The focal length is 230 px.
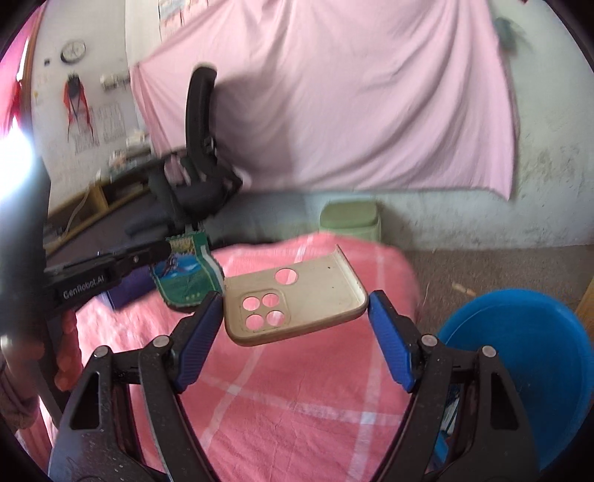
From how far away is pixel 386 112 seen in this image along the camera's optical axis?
719 mm

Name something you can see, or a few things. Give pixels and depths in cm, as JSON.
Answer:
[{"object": "pink checked cloth", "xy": [282, 408], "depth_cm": 12.6}, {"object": "green snack wrapper", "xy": [188, 274], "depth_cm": 17.5}]

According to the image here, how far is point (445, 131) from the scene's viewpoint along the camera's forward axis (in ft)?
2.159

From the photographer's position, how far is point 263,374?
0.159m

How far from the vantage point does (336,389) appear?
0.439ft

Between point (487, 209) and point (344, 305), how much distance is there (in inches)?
43.43

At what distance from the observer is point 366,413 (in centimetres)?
11.2

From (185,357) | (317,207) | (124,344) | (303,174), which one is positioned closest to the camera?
(185,357)

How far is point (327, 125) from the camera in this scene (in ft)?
2.738

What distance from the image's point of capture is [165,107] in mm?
987

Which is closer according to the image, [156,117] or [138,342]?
[138,342]

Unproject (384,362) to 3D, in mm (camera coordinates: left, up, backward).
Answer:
(-70, -97, -146)

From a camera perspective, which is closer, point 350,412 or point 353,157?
point 350,412

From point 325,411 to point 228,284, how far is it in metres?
0.108

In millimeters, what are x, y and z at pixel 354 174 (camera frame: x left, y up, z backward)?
(-255, 260, -901)

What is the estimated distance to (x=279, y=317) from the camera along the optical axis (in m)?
0.110

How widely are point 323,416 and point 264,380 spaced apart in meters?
0.058

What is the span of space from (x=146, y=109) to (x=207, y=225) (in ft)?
2.813
